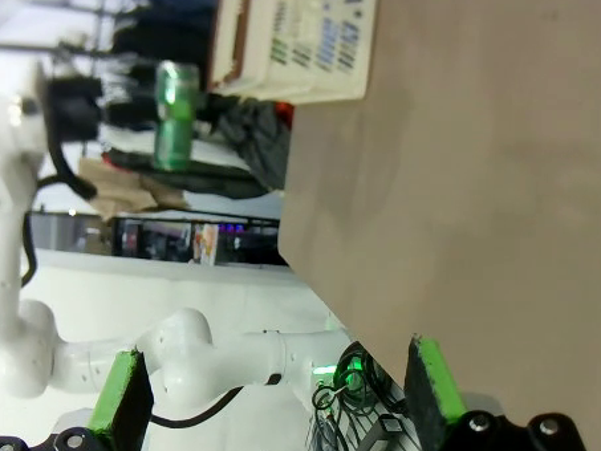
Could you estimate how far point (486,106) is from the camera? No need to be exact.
About 46 cm.
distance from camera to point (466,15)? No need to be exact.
It's about 49 cm away.
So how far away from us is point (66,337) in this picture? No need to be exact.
I'd say 166 cm.
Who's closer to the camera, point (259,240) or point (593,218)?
The nearer one is point (593,218).
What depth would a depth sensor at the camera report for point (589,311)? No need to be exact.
32 cm.
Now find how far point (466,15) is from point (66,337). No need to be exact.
Somewhere around 170 cm.
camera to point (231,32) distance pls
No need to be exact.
Close to 96 cm.
